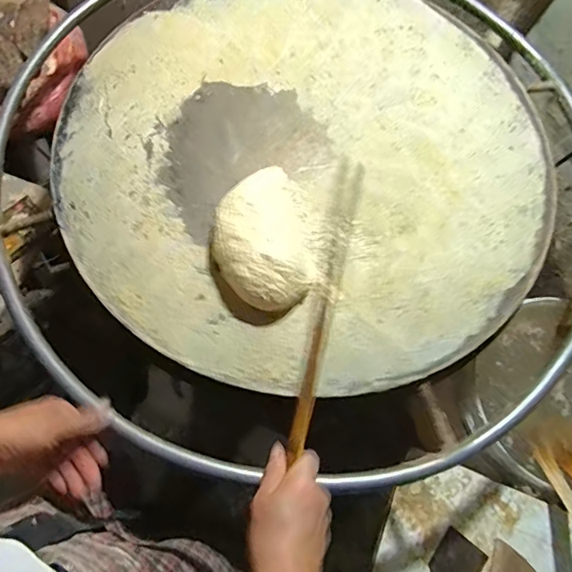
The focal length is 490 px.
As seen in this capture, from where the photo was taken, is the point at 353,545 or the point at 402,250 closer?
the point at 402,250

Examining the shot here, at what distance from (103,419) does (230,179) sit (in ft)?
1.02

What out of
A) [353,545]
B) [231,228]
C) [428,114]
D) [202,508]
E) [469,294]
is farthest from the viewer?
[202,508]

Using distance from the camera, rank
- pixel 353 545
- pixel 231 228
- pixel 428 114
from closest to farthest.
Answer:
1. pixel 231 228
2. pixel 428 114
3. pixel 353 545

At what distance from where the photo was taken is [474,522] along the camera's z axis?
0.68 meters

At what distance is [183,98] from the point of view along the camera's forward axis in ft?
2.10

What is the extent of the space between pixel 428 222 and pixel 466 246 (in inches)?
2.07

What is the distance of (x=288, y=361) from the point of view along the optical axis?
21.12 inches

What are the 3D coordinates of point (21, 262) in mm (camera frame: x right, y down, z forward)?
(-428, -38, 759)

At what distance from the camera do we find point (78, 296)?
1379mm

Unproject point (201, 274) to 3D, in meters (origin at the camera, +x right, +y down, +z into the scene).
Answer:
(-0.099, -0.015, 0.559)

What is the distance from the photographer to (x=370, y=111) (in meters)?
0.65

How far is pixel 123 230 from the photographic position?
0.57 meters

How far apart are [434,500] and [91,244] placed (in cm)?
55.7

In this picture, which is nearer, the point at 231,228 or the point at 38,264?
the point at 231,228

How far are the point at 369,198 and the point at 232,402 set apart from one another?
2.458 ft

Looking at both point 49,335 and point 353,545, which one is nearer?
point 353,545

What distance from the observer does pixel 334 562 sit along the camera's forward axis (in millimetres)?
1020

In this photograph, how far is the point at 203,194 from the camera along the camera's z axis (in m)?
0.59

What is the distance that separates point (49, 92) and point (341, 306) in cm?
63.5

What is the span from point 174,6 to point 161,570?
0.74 meters

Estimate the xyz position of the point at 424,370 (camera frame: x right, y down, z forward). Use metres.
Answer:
(0.149, 0.092, 0.546)

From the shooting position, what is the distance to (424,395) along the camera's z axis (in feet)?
1.83
